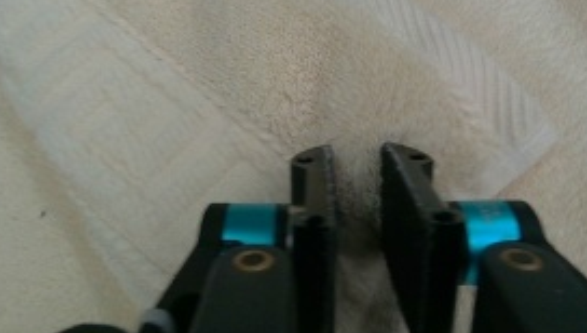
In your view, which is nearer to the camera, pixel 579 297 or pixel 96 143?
pixel 579 297

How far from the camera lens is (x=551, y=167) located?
0.111 m

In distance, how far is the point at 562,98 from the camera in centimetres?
11.9

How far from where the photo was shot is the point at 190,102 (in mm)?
141

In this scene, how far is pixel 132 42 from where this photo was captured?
6.19 inches

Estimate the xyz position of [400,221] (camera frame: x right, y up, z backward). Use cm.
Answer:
(2.1, -1.1, -9.1)

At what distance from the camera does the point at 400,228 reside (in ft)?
0.296

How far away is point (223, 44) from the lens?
0.148 metres

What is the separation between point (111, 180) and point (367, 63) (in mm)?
79

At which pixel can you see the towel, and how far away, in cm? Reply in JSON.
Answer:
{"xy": [175, 72], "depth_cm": 14.8}

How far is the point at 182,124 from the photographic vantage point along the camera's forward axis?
0.138 metres

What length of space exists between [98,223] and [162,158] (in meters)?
0.025

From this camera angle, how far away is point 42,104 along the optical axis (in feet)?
0.494

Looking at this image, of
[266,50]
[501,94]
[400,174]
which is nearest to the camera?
[400,174]

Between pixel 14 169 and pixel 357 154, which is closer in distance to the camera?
pixel 357 154

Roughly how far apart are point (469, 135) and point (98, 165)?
10.3 cm

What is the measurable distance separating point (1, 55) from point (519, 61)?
0.168 meters

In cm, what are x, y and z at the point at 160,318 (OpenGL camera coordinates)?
(-1.8, -2.1, -6.5)
